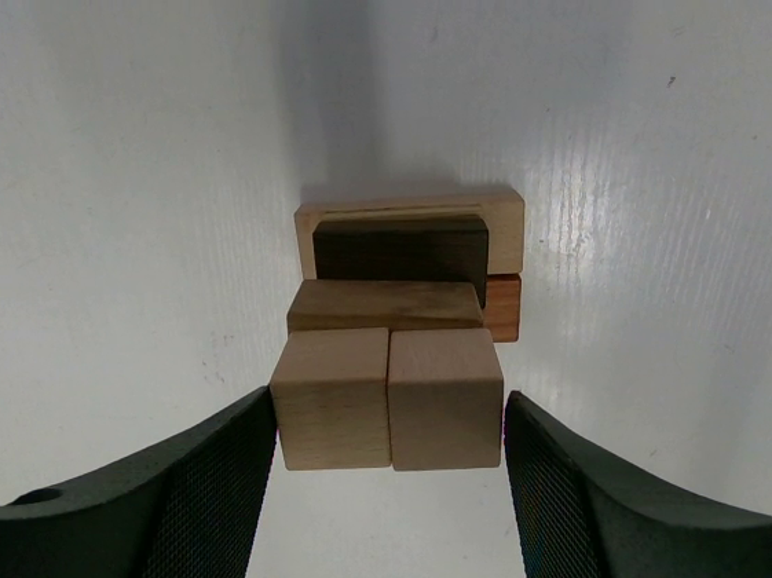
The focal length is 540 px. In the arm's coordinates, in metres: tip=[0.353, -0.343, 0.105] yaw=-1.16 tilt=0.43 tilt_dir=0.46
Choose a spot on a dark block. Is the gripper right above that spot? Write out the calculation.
Dark block: pixel (401, 255)
Going straight down, the gripper lands at: (387, 397)
Error right in the picture ≈ 0.001 m
Error up in the picture ≈ 0.026 m
Picture right, in the arm's axes = (cos(yaw), sin(yaw)) = (cos(-1.16), sin(-1.16)) = (0.399, -0.917)
Picture up, in the arm's axes = (-sin(yaw), cos(yaw)) = (0.917, 0.399)
Move = error right × picture right + error up × picture up = 0.001 × (0.399, -0.917) + 0.026 × (0.917, 0.399) = (0.024, 0.009) m
Target = tip + move = (0.353, -0.343) + (0.024, 0.009) = (0.377, -0.334) m
Length of the move = √(0.024² + 0.009²) = 0.026 m
Lined up (within 0.02 m)? 0.026 ≥ 0.02, so no
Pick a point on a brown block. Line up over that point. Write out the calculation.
Brown block: pixel (383, 303)
Going straight down, the gripper lands at: (387, 397)
Error right in the picture ≈ -0.004 m
Error up in the picture ≈ 0.017 m
Picture right, in the arm's axes = (cos(yaw), sin(yaw)) = (cos(-1.16), sin(-1.16)) = (0.399, -0.917)
Picture up, in the arm's axes = (-sin(yaw), cos(yaw)) = (0.917, 0.399)
Move = error right × picture right + error up × picture up = -0.004 × (0.399, -0.917) + 0.017 × (0.917, 0.399) = (0.014, 0.010) m
Target = tip + move = (0.353, -0.343) + (0.014, 0.010) = (0.367, -0.333) m
Length of the move = √(0.014² + 0.010²) = 0.017 m
Lined up to begin with (within 0.02 m)? 0.017 < 0.02, so yes
